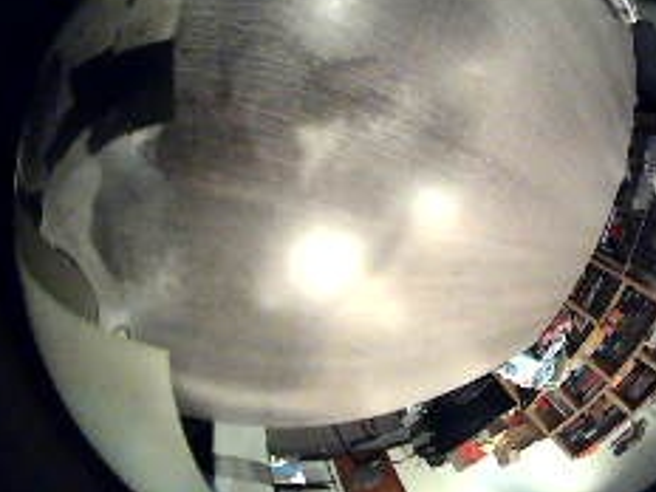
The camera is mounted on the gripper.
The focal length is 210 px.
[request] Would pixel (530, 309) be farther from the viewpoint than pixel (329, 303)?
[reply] yes
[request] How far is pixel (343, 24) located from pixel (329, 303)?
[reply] 16.1 cm
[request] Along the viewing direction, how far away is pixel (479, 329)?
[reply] 19.5 cm
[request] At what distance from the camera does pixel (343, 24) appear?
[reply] 6.7 cm
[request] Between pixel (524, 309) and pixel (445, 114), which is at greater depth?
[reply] pixel (524, 309)
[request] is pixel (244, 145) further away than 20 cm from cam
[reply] no
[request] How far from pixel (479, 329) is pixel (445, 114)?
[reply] 22.9 cm
